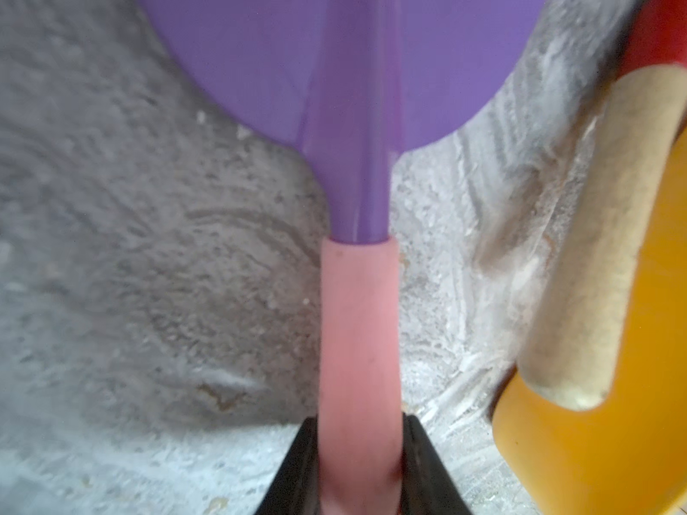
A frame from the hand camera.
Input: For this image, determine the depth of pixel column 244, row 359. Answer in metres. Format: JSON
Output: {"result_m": 0.078}
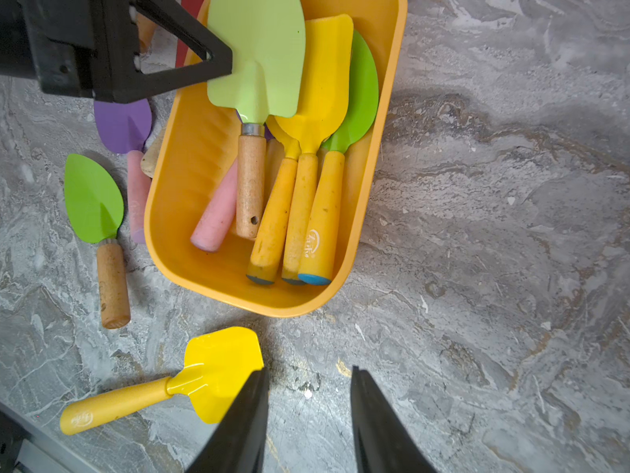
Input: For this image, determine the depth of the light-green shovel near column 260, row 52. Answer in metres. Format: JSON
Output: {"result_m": 0.197}
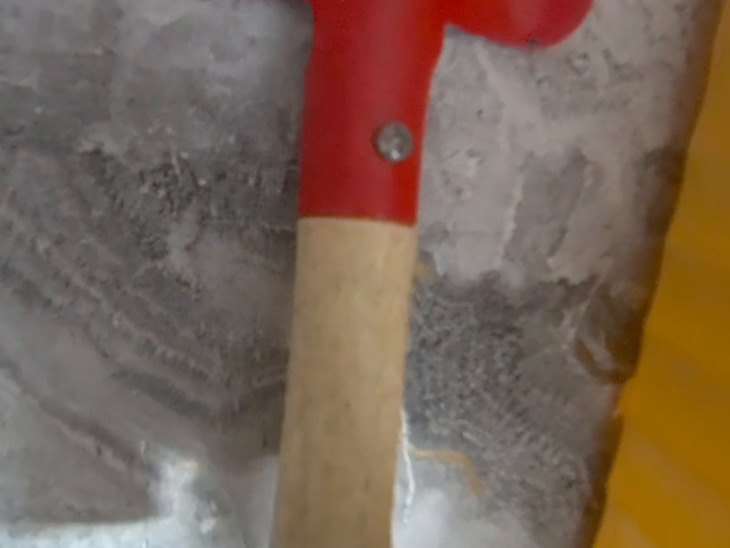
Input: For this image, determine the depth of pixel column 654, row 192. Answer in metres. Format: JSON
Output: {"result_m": 0.118}
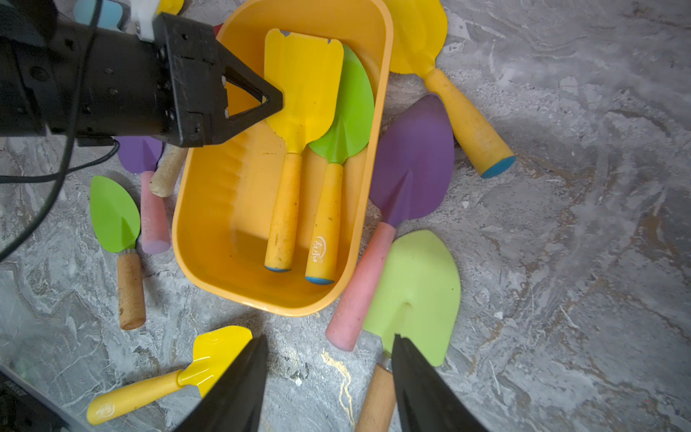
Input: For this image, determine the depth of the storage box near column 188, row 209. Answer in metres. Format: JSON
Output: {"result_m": 0.229}
